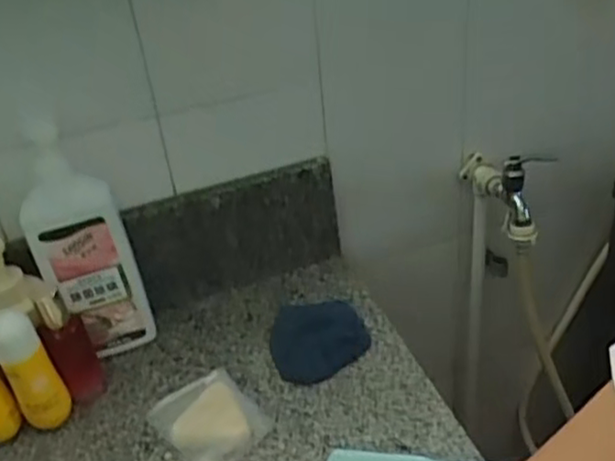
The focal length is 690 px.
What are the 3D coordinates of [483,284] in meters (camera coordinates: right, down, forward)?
(0.284, 0.087, 1.108)

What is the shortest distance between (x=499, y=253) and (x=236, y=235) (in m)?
0.427

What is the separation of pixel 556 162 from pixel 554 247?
0.768 ft

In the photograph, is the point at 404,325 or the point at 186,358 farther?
the point at 404,325

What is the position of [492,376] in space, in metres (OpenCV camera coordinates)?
(0.330, 0.260, 1.223)

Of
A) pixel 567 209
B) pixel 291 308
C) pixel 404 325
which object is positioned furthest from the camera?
pixel 404 325

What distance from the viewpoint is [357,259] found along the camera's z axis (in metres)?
1.154

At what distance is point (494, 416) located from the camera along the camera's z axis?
1.269 metres

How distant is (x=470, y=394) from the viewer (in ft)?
4.076

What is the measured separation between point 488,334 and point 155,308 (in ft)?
1.952

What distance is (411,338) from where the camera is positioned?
3.925 feet

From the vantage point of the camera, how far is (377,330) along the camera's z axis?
2.684 feet

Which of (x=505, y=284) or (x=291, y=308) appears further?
(x=505, y=284)

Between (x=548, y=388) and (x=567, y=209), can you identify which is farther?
(x=548, y=388)

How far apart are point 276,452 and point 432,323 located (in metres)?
0.532

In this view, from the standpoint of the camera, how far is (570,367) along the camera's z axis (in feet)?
3.553

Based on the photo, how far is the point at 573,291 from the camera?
1.269 m

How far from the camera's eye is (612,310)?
3.483ft

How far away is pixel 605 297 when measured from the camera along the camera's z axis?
3.453 feet

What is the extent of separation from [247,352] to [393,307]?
41.4 cm

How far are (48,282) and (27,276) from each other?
0.99 inches

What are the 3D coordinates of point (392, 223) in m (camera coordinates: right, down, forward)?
(0.134, -0.011, 1.079)

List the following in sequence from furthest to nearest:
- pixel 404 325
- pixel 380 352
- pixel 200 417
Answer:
pixel 404 325 → pixel 380 352 → pixel 200 417
